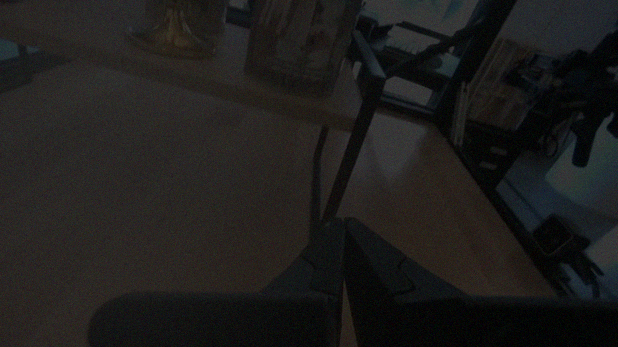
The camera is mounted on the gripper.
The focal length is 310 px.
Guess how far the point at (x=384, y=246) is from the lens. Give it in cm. about 8.1 centimeters
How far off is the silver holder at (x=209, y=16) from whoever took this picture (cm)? about 29.1 centimeters
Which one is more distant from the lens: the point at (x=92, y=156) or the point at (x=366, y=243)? the point at (x=92, y=156)
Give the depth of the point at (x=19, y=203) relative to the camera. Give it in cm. about 26.0 centimeters
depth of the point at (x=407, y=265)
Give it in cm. about 7.0 centimeters
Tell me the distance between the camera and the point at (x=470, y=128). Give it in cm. about 77.6 centimeters
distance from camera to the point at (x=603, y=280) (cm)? about 36.6 centimeters
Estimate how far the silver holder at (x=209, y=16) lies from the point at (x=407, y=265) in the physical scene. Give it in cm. about 30.2 centimeters
